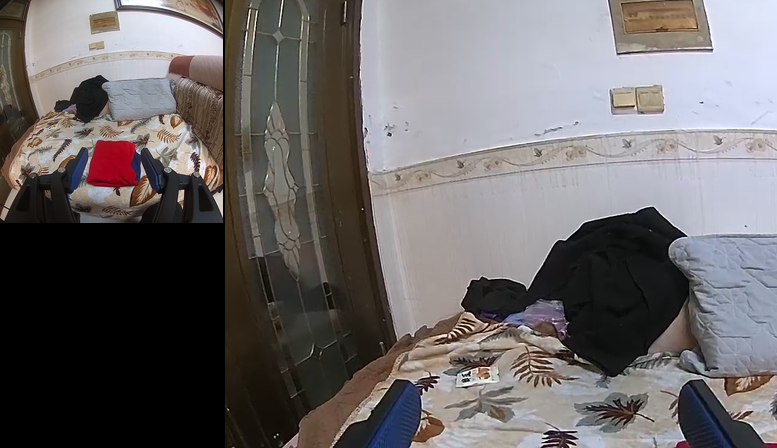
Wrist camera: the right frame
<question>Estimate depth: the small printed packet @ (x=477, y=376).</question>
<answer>~81.1 centimeters.</answer>
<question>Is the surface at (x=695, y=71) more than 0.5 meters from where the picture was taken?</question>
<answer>Yes.</answer>
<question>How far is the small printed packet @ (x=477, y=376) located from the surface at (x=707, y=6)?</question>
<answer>~133.7 centimeters.</answer>
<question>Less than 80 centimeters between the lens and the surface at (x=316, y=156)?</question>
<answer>No.</answer>
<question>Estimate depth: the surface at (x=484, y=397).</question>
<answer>~72.8 centimeters.</answer>
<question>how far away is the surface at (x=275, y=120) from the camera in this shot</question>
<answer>~102.9 centimeters.</answer>
